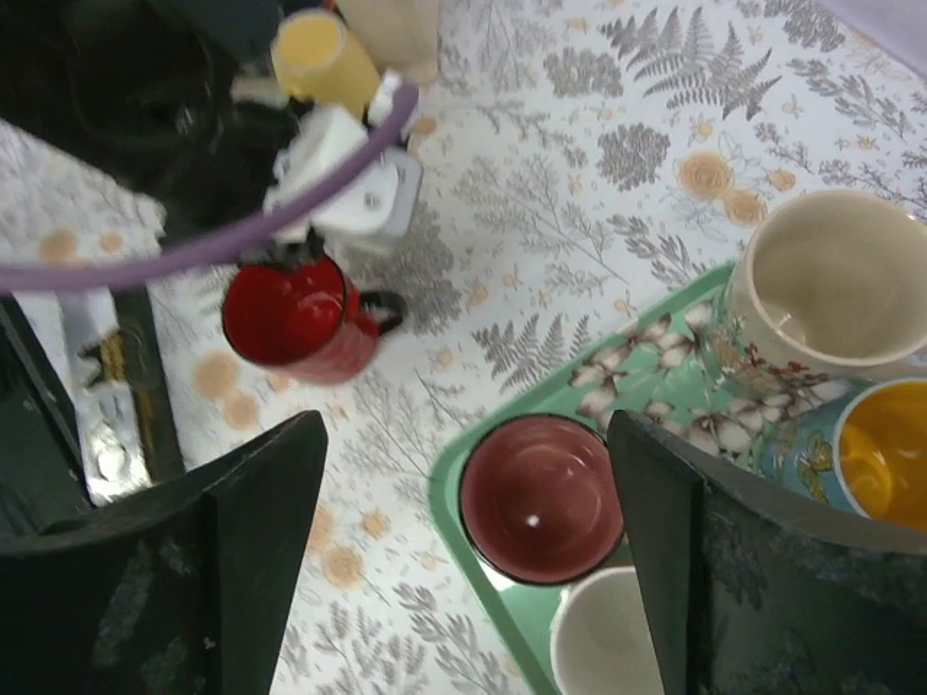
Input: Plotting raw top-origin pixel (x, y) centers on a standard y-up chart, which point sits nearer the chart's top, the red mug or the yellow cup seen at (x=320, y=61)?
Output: the red mug
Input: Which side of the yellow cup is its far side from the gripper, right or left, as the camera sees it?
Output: left
